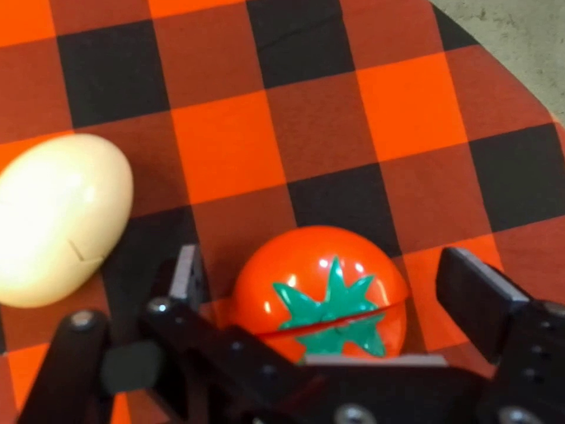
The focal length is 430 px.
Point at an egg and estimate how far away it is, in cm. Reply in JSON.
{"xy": [50, 212], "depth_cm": 13.9}
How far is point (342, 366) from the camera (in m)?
0.10
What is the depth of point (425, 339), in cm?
17.7
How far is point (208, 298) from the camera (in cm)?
17.6
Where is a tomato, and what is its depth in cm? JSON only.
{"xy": [320, 292], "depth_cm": 13.4}
